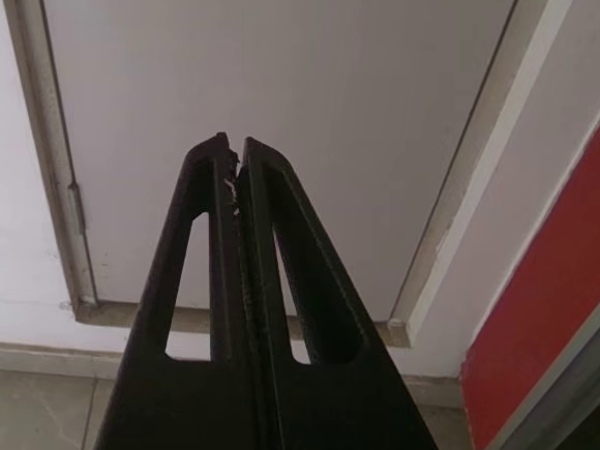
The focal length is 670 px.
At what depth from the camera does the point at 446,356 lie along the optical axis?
3.907 ft

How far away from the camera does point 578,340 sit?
834mm

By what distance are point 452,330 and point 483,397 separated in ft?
0.35

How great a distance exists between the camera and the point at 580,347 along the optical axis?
2.725ft

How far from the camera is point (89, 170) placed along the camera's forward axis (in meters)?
0.89

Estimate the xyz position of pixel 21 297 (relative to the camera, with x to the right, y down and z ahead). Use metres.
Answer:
(-0.464, 0.121, 1.065)

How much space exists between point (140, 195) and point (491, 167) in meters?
0.46

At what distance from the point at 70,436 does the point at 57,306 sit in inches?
9.68

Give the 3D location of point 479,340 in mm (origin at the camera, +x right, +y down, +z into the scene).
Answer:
(267, 175, 1110)

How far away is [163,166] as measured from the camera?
89.2 cm

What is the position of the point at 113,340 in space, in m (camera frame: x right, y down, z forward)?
(-0.331, 0.204, 1.163)

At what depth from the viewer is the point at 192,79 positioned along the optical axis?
78.4 cm

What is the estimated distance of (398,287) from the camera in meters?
1.11

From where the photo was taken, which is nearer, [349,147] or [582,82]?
[582,82]

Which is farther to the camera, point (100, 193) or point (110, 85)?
point (100, 193)

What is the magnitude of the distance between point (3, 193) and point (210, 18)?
0.39 meters

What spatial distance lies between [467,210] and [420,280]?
0.18m

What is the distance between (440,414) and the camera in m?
1.29

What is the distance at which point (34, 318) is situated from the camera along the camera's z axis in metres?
1.11

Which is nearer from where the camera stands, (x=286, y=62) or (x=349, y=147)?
(x=286, y=62)

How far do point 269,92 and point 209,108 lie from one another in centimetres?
7.7
